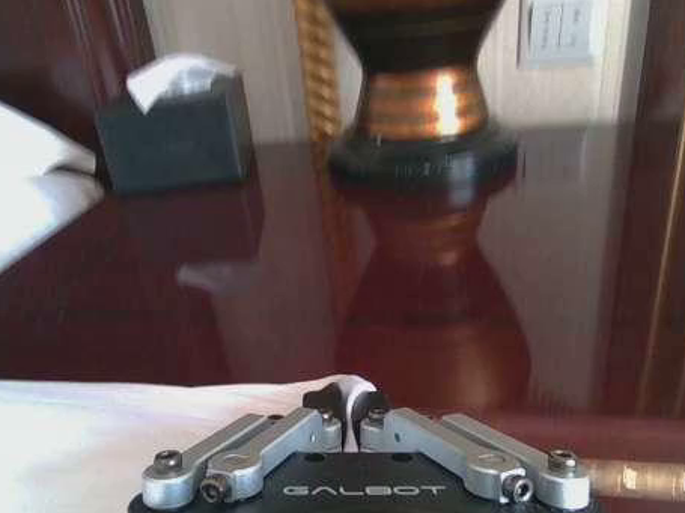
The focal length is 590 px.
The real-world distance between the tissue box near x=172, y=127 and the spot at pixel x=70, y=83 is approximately 17 cm.
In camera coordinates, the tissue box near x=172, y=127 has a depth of 62 cm.
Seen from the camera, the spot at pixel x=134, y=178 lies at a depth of 64 cm.
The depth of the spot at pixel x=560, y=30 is 74 cm.
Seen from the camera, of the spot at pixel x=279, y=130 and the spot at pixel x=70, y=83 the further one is the spot at pixel x=279, y=130.
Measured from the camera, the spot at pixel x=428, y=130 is 58 cm away.
